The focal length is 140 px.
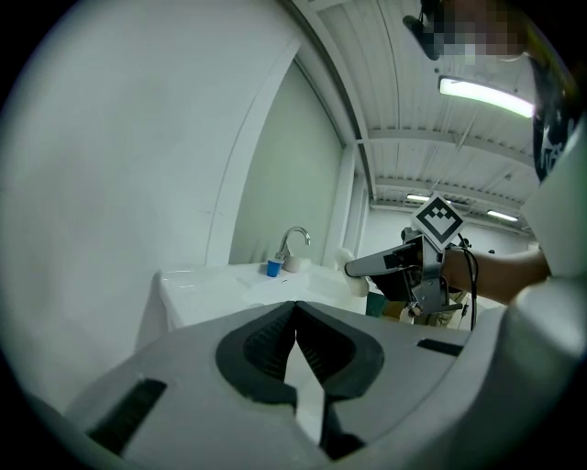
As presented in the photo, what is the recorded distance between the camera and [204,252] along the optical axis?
425 millimetres

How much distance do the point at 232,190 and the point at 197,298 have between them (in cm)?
37.7

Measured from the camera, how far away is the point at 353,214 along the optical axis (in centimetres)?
287.9

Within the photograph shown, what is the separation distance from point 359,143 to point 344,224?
63.69 inches

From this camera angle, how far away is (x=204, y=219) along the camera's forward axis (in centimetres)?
41.3

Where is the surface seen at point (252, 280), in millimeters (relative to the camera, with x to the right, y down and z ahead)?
(-169, 187, 533)

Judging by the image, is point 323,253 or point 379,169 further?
point 379,169

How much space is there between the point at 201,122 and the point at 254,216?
0.530m

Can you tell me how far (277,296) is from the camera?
0.608 metres

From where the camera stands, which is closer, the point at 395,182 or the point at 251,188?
the point at 251,188

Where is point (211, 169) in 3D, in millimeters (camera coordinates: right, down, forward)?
(-275, -216, 395)

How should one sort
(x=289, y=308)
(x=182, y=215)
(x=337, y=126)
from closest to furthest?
(x=289, y=308) → (x=182, y=215) → (x=337, y=126)

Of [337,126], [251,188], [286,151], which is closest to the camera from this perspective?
[251,188]

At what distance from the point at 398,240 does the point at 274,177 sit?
4669 millimetres

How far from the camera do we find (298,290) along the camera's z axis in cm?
79.1

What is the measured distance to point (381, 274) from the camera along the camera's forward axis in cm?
17.9

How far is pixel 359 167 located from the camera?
2.663m

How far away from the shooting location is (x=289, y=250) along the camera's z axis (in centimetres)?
79.0

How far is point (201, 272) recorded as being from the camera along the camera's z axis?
40.2 centimetres

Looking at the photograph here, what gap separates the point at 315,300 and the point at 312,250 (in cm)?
83.4

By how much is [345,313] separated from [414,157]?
140.60 inches

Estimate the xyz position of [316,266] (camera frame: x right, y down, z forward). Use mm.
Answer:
(182, 261, 1093)

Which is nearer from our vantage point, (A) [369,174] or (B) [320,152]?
(B) [320,152]
